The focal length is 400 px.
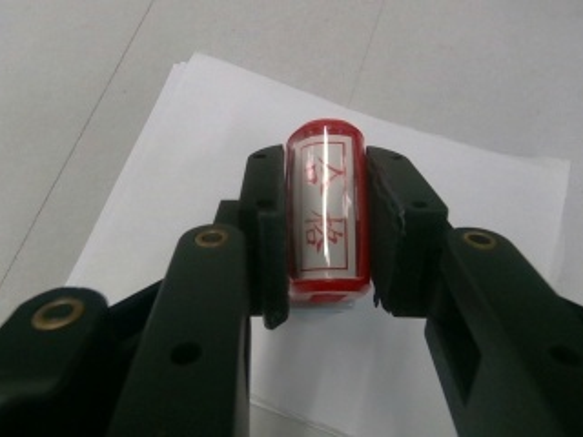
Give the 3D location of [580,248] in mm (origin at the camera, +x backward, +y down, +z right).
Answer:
(-141, 11, 105)

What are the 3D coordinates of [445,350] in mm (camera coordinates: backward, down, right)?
(-78, 26, 31)

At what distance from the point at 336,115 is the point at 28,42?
125mm

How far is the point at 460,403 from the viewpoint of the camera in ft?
0.234

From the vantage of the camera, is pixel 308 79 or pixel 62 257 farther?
pixel 308 79

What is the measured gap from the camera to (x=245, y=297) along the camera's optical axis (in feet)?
0.222

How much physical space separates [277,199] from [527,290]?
0.051 meters

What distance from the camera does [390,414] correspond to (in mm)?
125

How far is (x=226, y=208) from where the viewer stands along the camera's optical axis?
0.314 feet

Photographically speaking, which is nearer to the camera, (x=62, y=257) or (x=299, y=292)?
(x=299, y=292)

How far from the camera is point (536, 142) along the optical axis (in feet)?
0.501

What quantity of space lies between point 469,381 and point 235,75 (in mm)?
131

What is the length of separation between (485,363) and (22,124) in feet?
0.543

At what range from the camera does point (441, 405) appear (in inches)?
4.95

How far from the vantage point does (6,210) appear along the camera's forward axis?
0.138 m

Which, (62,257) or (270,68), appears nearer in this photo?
(62,257)

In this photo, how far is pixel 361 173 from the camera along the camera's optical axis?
0.106 meters
